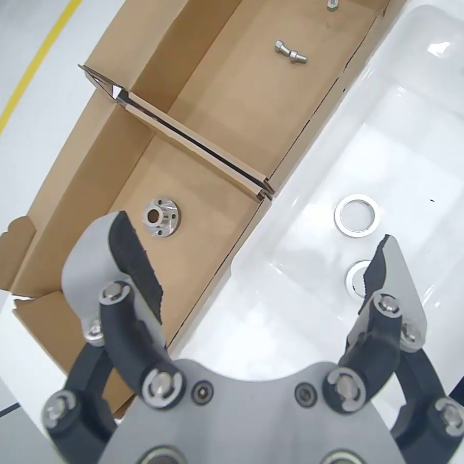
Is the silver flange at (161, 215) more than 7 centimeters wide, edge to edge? No.
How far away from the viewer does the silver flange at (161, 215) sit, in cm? About 31.8 centimeters.
